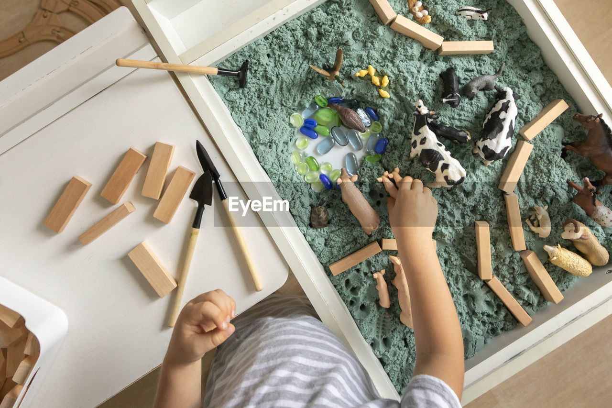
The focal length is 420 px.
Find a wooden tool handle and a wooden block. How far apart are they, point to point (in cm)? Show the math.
Wooden tool handle: at (166, 67), depth ~ 48.1 cm
Wooden block: at (483, 250), depth ~ 58.5 cm
Difference across the image ~ 45.8 cm
Depth difference = 58.5 - 48.1 = 10.4 cm
Straight-line distance = sqrt(difference across the image**2 + depth difference**2) = sqrt(45.8**2 + 10.4**2) = 47.0 cm
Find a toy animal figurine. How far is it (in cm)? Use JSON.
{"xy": [434, 151], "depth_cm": 54.1}
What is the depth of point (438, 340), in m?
0.46
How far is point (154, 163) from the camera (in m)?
0.49
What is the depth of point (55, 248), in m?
0.49
